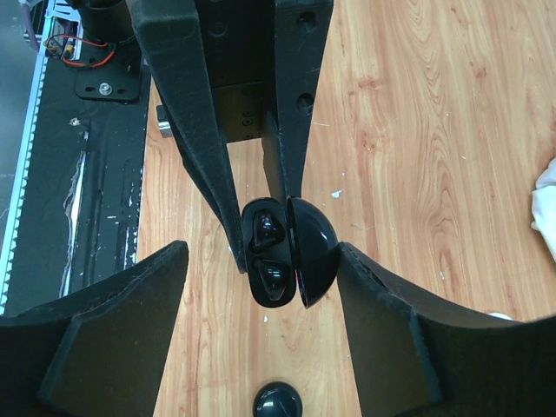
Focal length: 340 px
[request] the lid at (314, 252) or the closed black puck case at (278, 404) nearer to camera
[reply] Closer: the lid
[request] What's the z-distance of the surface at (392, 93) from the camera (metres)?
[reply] About 0.461 metres from the camera.
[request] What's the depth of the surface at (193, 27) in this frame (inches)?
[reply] Around 4.4 inches.
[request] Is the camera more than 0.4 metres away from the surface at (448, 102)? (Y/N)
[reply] Y.
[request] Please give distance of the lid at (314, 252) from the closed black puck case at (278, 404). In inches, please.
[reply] Approximately 10.1 inches.
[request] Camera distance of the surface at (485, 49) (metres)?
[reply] Maybe 0.508 metres.
